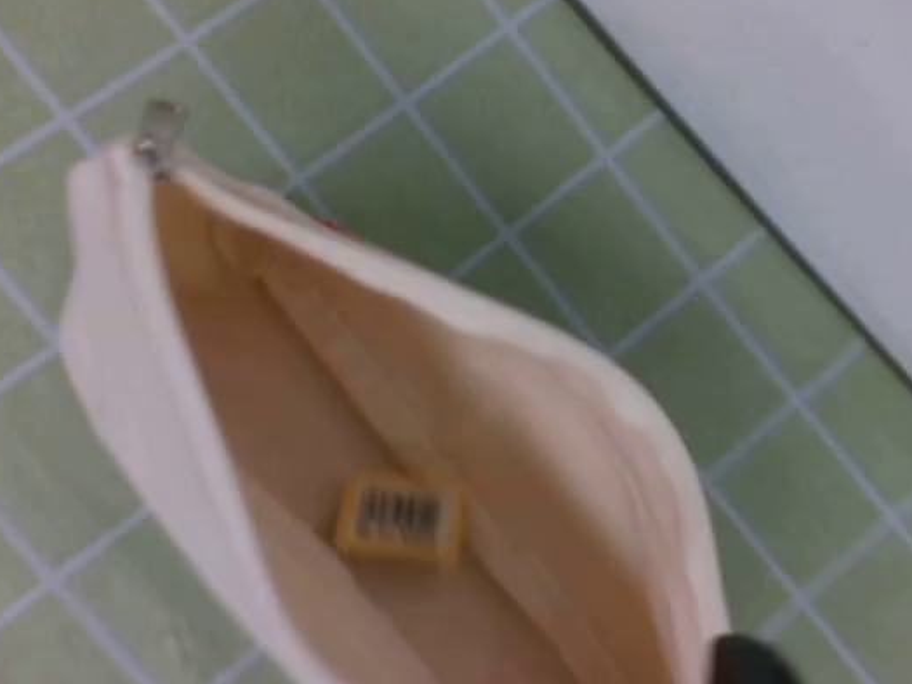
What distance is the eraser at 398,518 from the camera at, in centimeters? 29.5 cm
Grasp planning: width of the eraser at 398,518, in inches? 0.9 in
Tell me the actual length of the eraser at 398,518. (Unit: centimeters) 3.6 cm
